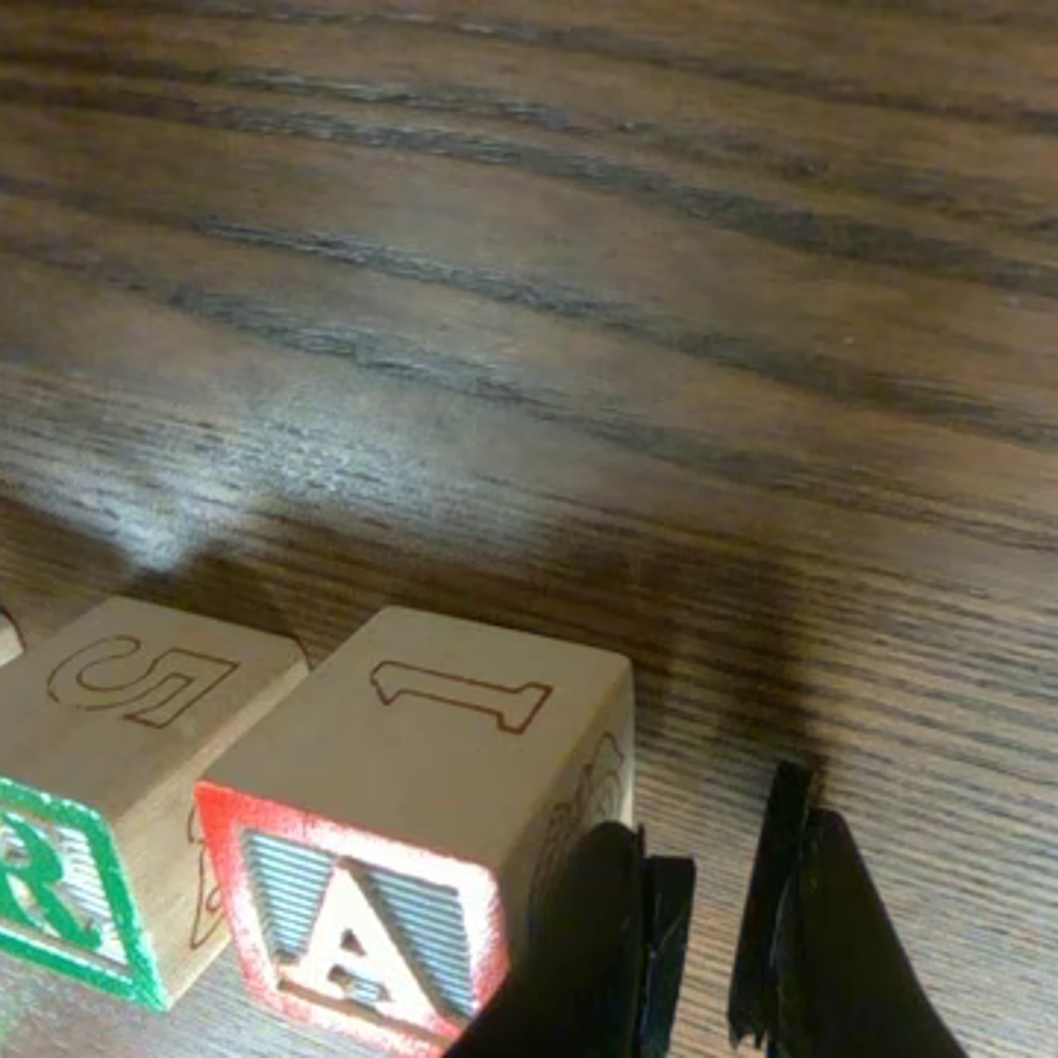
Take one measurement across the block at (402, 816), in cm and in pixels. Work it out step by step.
Physical size ≈ 4.6 cm
Endpoints: (258, 999), (542, 639)
Apparent size = √((542 - 258)² + (999 - 639)²) = 459 px
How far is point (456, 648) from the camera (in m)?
0.100
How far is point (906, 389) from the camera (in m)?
0.078
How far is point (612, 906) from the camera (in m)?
0.071
